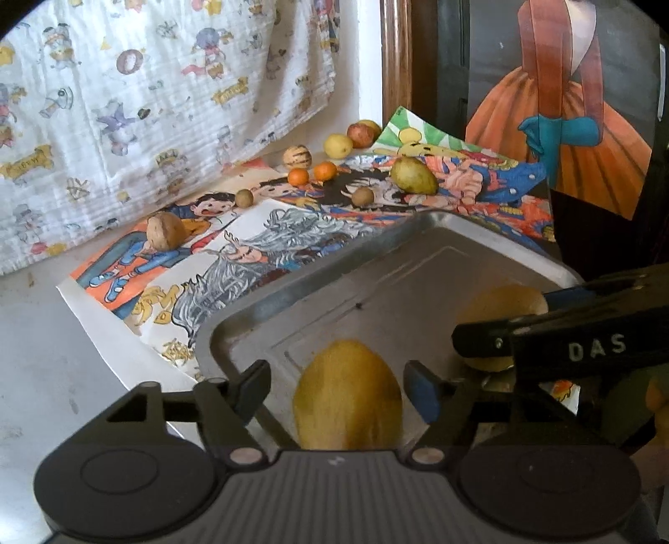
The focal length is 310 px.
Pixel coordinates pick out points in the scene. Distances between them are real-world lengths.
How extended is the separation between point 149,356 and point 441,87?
38.52 inches

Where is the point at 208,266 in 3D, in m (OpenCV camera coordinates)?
(-0.130, -0.025, 0.294)

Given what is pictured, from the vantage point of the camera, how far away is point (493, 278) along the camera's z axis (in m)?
0.265

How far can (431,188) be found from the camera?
41.9cm

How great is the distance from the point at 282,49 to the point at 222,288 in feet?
1.567

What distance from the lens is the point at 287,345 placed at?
8.42 inches

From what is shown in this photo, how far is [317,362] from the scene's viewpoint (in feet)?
0.425

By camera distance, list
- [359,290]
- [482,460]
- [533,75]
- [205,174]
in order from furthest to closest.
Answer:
[533,75] > [205,174] > [359,290] > [482,460]

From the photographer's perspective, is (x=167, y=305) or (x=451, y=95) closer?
(x=167, y=305)

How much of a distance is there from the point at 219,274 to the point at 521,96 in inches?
35.50

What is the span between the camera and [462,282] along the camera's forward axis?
0.866 ft

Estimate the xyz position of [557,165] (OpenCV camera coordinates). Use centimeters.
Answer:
(64.8, -36.8, 68.4)

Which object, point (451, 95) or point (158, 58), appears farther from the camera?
point (451, 95)

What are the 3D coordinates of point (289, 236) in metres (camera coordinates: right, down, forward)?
(-0.052, -0.060, 0.337)

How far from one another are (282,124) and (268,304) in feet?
1.372

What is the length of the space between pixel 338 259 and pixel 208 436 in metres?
0.217

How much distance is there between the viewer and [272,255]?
311mm

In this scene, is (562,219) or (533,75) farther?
(562,219)

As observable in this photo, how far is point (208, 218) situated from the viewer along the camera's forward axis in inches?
15.60

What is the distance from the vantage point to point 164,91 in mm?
296

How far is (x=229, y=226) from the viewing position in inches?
13.91

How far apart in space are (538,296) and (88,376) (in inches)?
13.59

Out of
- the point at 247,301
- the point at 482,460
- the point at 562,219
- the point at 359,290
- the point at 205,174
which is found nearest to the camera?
the point at 482,460
